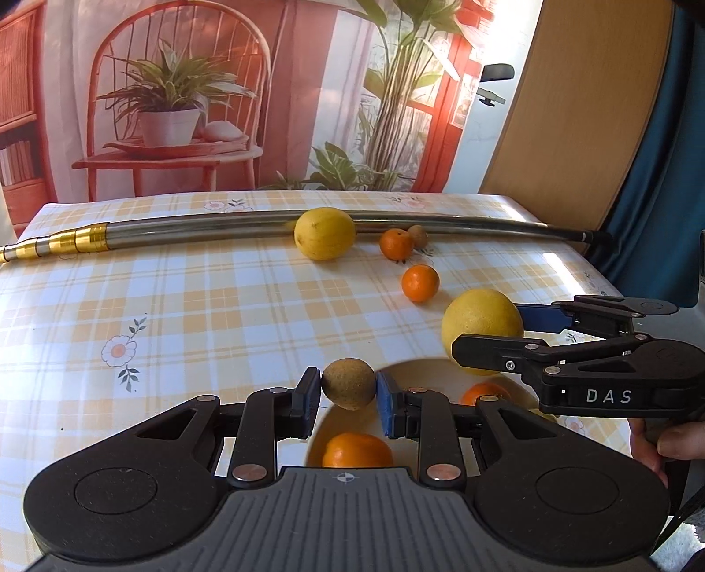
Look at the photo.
(1) in the picture how much farther away the long metal telescopic pole at [198, 231] is than the table at [176, 308]
Solution: 6 cm
(2) For the wooden panel at [573, 110] and the spot at [111, 421], how much farther from the camera is the first?
Solution: 33 cm
(3) Report the depth value at the small brown kiwi at [348, 384].
Solution: 13 cm
(4) 10 cm: is the white plate at [410, 374] farther than that from the camera?
Solution: yes
(5) For my depth test, please say which of the spot at [498, 157] and the spot at [322, 229] is the farther object.
Solution: the spot at [498, 157]
(6) Estimate how far from the lens the spot at [324, 308] is.
Solution: 29 cm
(7) How much distance separates the camera from the spot at [304, 417]?
Solution: 10 cm
(8) What's the as-the-crow-flies distance from the table at [176, 308] to the small brown kiwi at [348, 384]?
Solution: 19 cm
